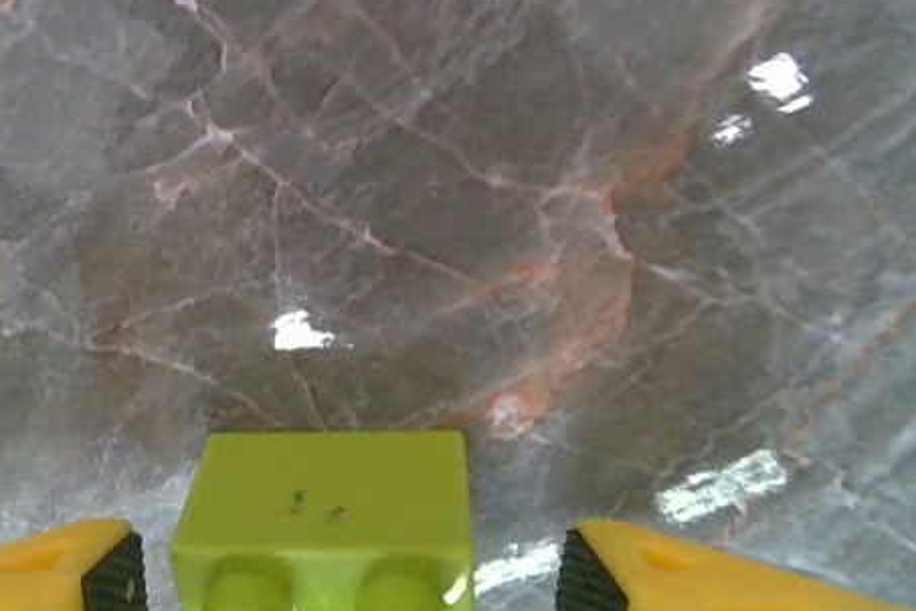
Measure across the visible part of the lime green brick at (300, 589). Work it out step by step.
Real size ≈ 3.1 cm
Opposite edges: (178, 589), (474, 589)
Size in the image = 474 - 178 = 296 px
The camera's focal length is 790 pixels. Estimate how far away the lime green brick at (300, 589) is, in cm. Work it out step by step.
Depth = focal length * real size / size in the image = 790 * 3.1 / 296 = 8.3 cm
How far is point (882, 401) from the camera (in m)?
0.089
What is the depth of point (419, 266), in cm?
8.6
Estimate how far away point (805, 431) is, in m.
0.091
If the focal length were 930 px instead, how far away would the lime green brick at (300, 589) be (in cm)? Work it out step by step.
Depth = focal length * real size / size in the image = 930 * 3.1 / 296 = 9.7 cm
